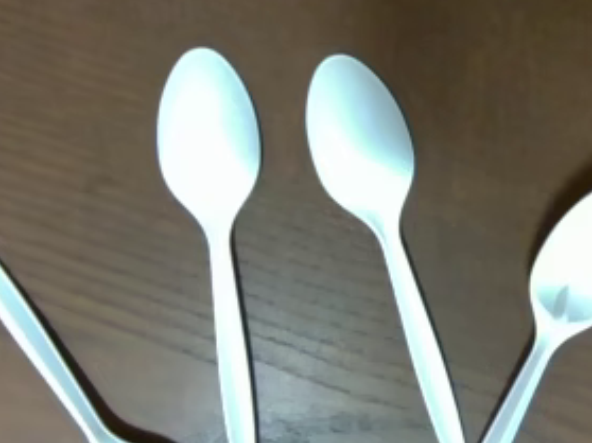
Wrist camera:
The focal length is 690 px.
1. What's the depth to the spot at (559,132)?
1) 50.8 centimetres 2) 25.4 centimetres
2) 25.4 centimetres
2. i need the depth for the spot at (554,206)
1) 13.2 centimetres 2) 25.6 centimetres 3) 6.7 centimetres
2) 25.6 centimetres
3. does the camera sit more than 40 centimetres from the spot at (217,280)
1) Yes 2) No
2) No
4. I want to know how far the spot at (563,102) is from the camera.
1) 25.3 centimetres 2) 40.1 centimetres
1) 25.3 centimetres
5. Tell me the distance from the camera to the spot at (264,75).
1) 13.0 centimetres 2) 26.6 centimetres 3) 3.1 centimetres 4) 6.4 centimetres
2) 26.6 centimetres
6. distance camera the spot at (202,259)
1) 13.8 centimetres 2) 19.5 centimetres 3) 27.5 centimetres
3) 27.5 centimetres
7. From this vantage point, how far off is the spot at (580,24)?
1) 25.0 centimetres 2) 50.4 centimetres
1) 25.0 centimetres
